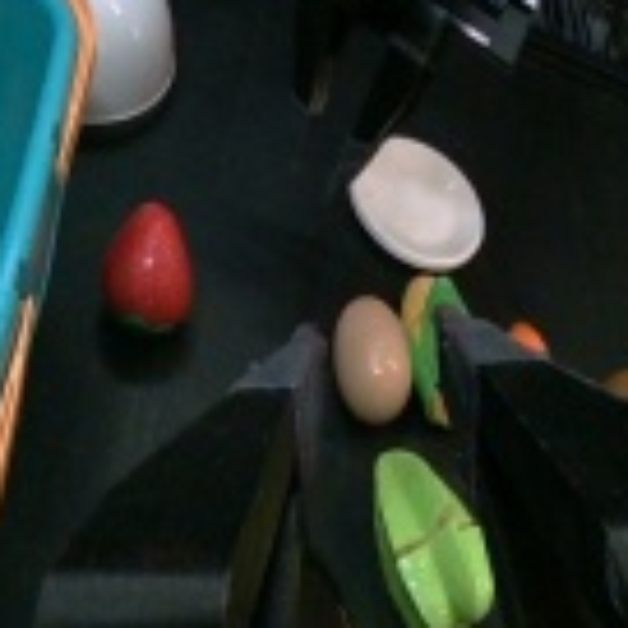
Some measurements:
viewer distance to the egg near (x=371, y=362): 15.3 in.
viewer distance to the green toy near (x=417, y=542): 13.2 in.
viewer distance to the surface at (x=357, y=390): 15.4 in.
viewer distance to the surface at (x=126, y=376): 15.3 in.
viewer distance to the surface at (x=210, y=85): 20.7 in.
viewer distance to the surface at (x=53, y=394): 14.6 in.
